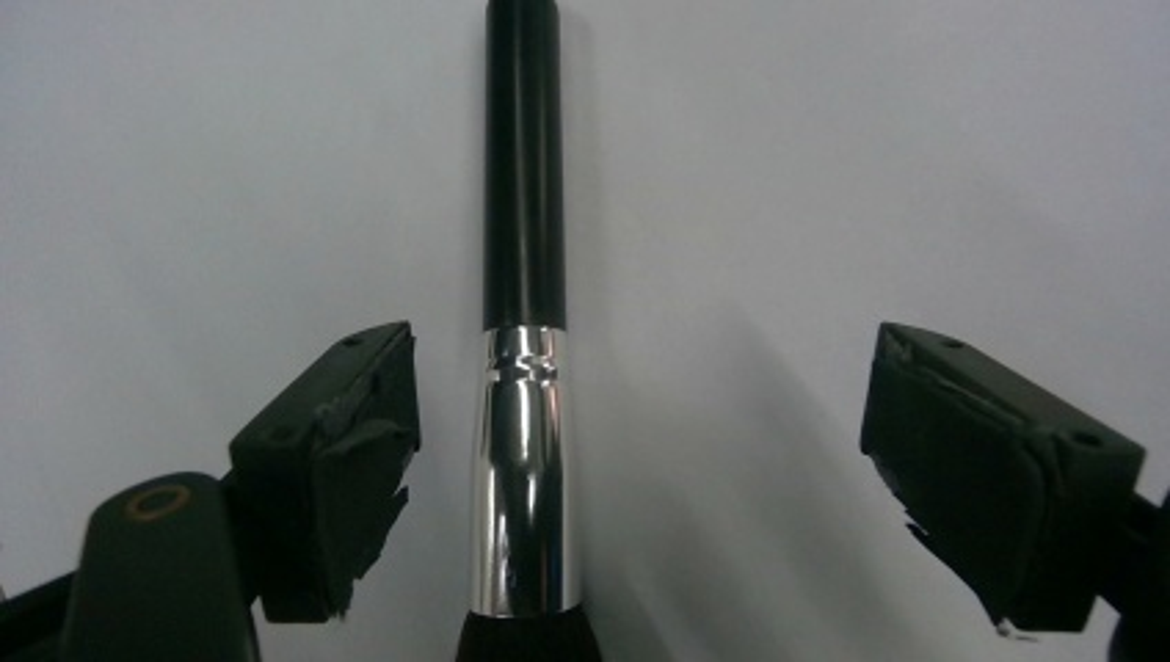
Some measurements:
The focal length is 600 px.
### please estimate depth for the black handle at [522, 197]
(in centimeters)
Looks like 12 cm.

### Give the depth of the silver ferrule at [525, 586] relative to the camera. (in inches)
Close to 4 in.

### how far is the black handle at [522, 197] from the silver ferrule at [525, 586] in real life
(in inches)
3 in

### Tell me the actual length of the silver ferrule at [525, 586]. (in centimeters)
Approximately 5 cm.

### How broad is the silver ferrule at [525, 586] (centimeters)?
It's about 2 cm across.

